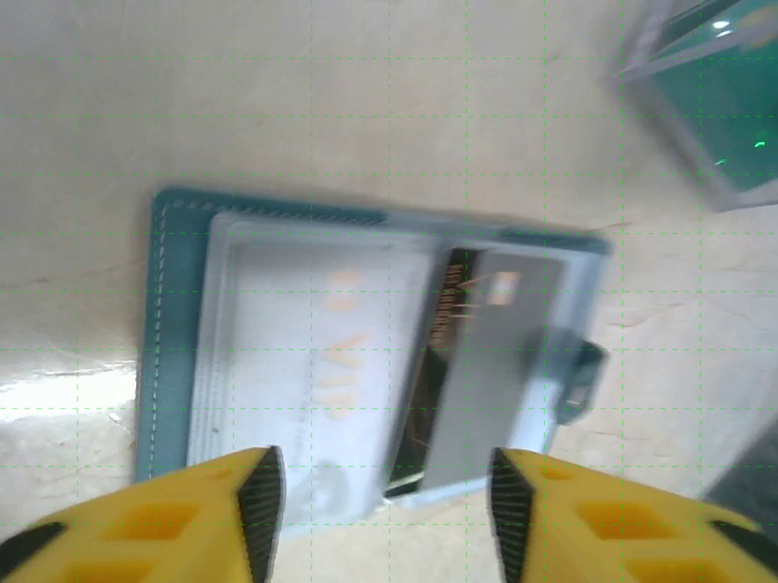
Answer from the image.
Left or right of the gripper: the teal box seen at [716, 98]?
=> right
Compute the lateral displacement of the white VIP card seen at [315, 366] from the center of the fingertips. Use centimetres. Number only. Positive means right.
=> -1.8
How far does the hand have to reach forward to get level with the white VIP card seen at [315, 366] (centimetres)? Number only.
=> 3.7
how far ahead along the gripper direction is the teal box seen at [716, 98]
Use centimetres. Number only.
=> 10.1
